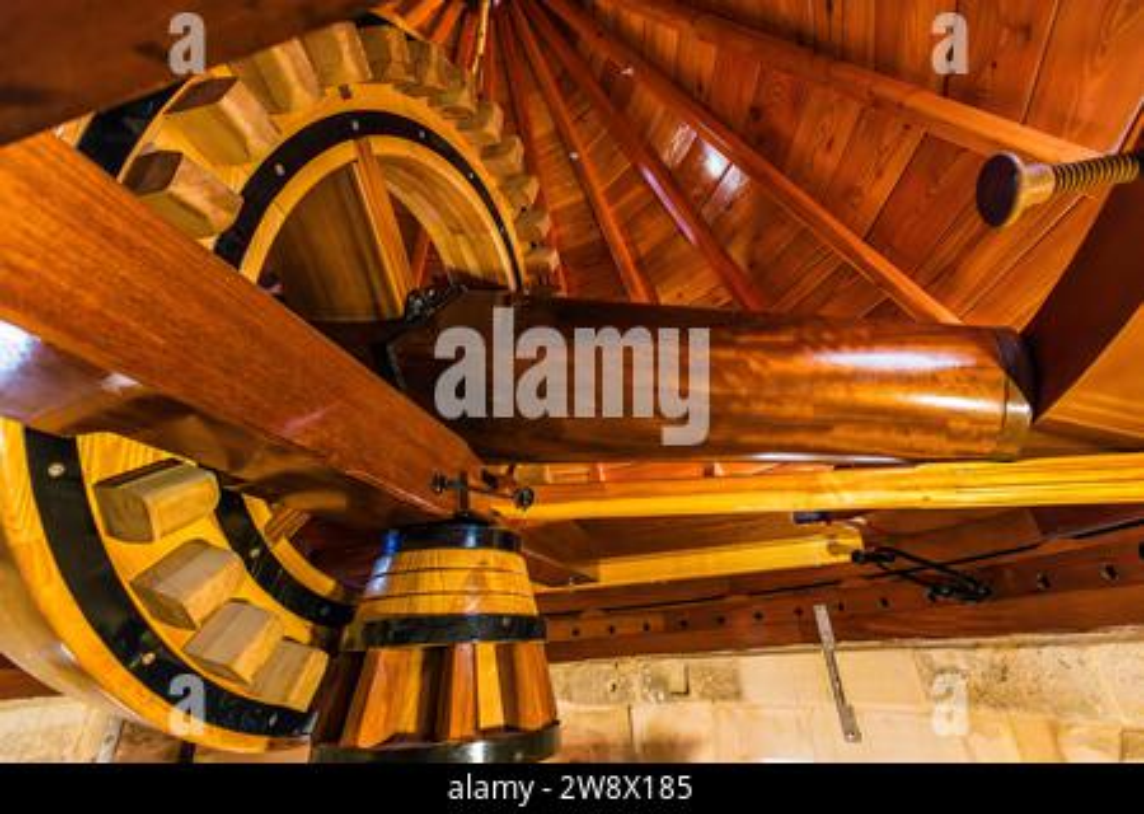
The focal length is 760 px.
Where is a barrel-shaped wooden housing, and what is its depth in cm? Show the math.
Pixel: (448, 655)
Endpoints: (438, 759), (461, 522)
Apparent size = sqrt((461 - 438)^2 + (759 - 522)^2) = 238 px
True size ≈ 57.8 cm
Distance = focal length * true size / apparent size = 760 * 57.8 / 238 = 184.6 cm
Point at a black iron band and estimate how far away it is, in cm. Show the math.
Pixel: (120, 606)
Endpoints: (24, 433), (245, 733)
Apparent size = sqrt((245 - 24)^2 + (733 - 433)^2) = 373 px
True size ≈ 74.0 cm
Distance = focal length * true size / apparent size = 760 * 74.0 / 373 = 150.8 cm
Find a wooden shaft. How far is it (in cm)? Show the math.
Pixel: (743, 382)
Endpoints: (392, 362), (1023, 398)
Apparent size = sqrt((1023 - 392)^2 + (398 - 362)^2) = 632 px
True size ≈ 165.8 cm
Distance = focal length * true size / apparent size = 760 * 165.8 / 632 = 199.4 cm
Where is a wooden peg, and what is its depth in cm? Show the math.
Pixel: (156, 499)
Endpoints: (100, 512), (217, 487)
Apparent size = sqrt((217 - 100)^2 + (512 - 487)^2) = 120 px
True size ≈ 24.8 cm
Distance = focal length * true size / apparent size = 760 * 24.8 / 120 = 157.1 cm
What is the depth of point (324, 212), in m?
2.393
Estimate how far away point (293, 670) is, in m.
1.931
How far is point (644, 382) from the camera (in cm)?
200.4
